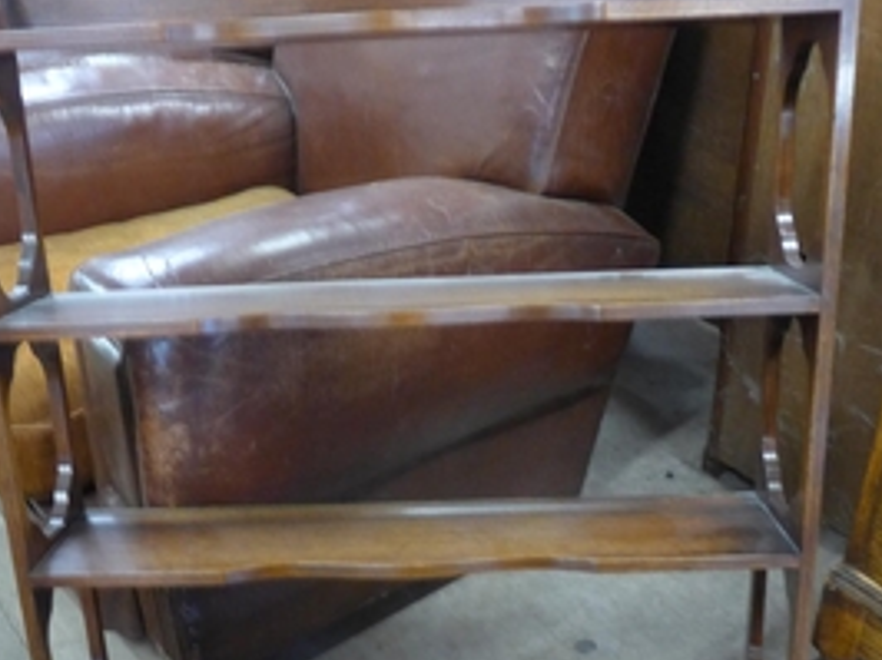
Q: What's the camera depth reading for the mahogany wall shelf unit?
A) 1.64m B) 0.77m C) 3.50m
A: A) 1.64m
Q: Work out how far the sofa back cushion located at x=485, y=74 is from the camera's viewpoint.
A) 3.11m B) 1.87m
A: B) 1.87m
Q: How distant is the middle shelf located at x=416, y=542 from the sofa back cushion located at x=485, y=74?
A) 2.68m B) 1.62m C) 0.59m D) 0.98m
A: C) 0.59m
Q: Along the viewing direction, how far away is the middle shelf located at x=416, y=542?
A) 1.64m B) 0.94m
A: A) 1.64m
